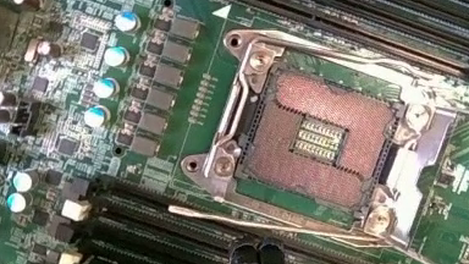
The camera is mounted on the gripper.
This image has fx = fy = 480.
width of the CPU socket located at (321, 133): 84 millimetres.
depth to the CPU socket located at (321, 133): 206 millimetres.
